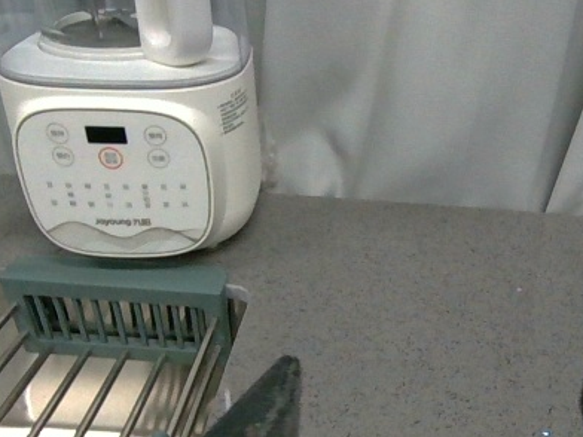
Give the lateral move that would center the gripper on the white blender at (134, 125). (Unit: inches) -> For the fingers to line up with the white blender at (134, 125), the hand should shift 7.7 in left.
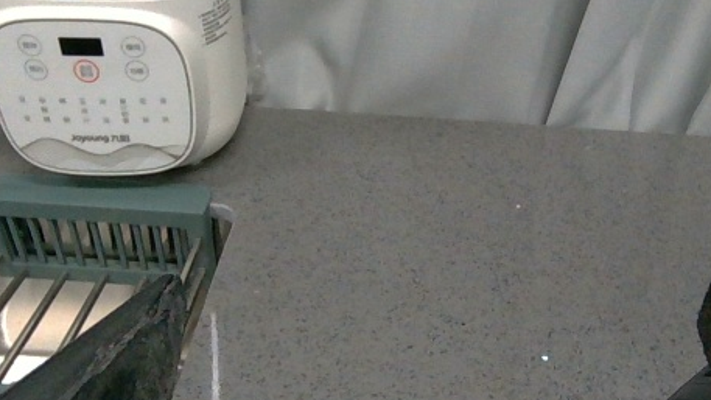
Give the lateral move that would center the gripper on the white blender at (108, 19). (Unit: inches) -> For the fingers to line up with the white blender at (108, 19), the hand should shift 8.0 in left.
